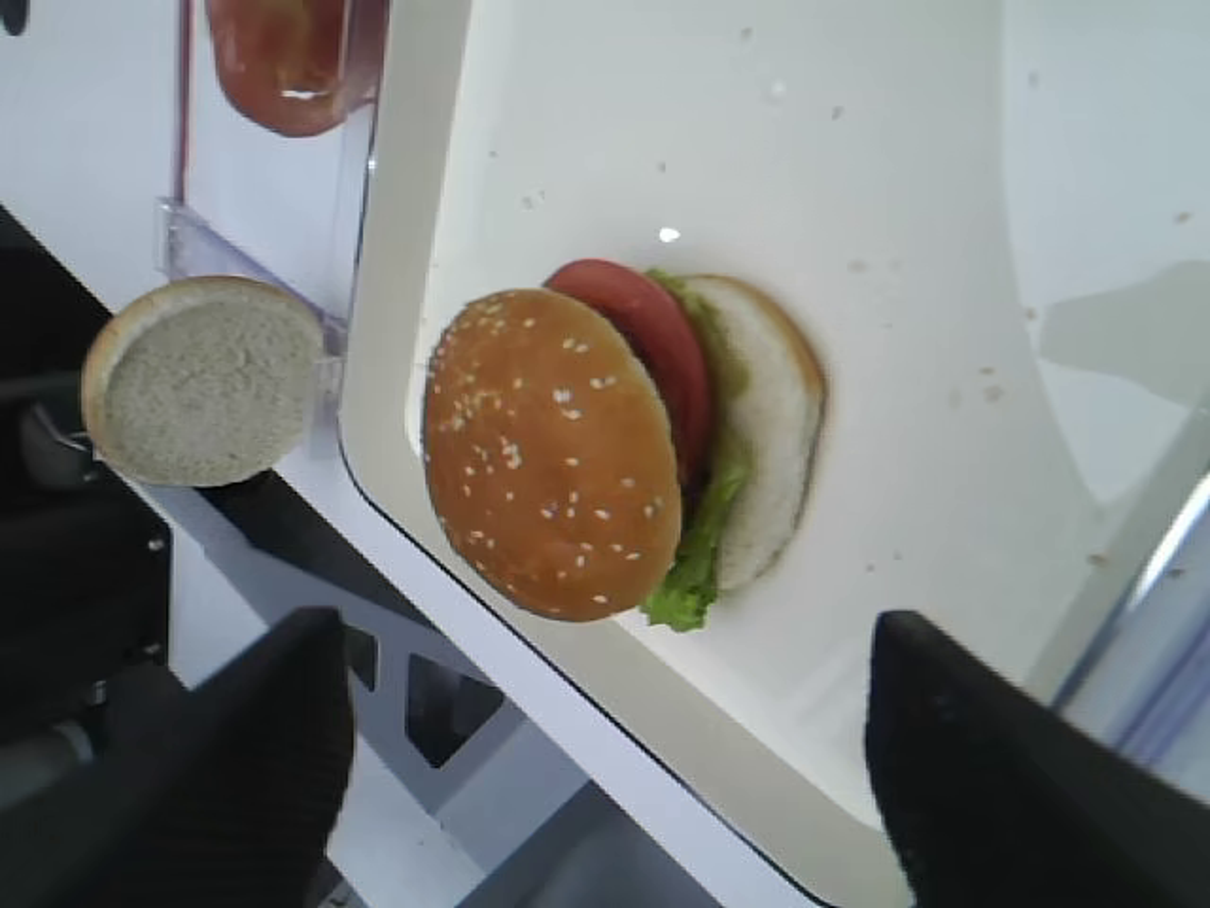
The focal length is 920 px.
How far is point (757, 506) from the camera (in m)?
0.24
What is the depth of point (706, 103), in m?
0.24
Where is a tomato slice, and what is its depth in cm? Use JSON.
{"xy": [656, 330], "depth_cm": 22.5}
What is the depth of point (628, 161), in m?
0.26
